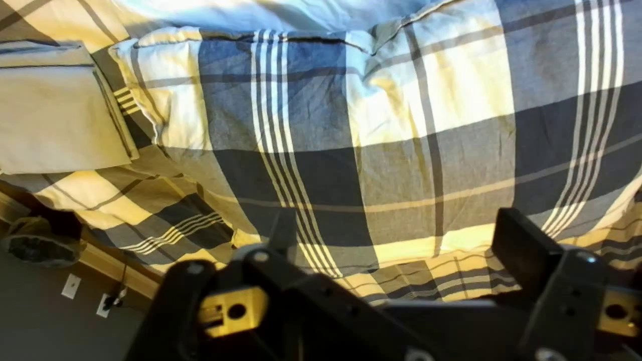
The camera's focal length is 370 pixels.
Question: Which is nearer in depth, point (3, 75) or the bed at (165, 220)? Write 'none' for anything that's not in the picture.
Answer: point (3, 75)

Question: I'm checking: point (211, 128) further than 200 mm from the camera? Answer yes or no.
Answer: yes

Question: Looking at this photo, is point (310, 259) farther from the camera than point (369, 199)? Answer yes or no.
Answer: yes

